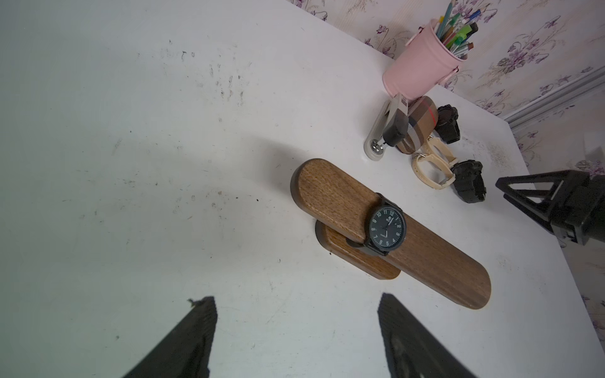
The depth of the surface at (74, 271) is seventeen centimetres.
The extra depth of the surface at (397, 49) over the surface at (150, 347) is thirty-six centimetres.
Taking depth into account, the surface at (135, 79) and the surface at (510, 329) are sixty-five centimetres apart.
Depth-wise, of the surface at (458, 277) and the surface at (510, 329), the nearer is the surface at (458, 277).
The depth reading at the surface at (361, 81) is forty-three centimetres.
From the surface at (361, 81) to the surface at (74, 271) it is forty-eight centimetres.
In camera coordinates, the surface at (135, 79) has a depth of twenty-five centimetres.
